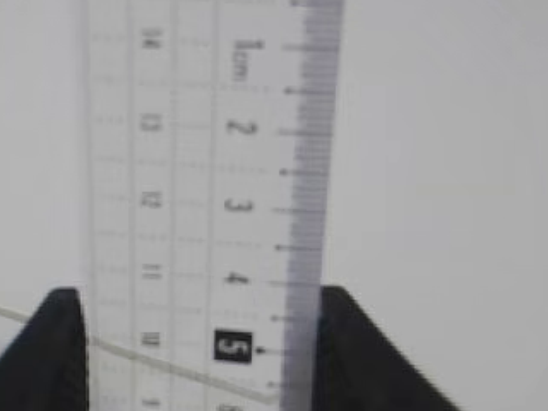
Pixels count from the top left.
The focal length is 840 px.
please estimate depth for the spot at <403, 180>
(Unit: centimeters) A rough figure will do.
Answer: 47 centimeters
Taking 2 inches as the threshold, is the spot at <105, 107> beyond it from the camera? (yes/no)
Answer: yes
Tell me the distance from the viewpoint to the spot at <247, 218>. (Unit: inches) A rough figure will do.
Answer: 4 inches
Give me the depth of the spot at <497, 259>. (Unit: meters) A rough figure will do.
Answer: 0.42 meters
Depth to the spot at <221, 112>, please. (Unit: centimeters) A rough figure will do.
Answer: 10 centimeters
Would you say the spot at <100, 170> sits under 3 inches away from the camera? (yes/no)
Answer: no
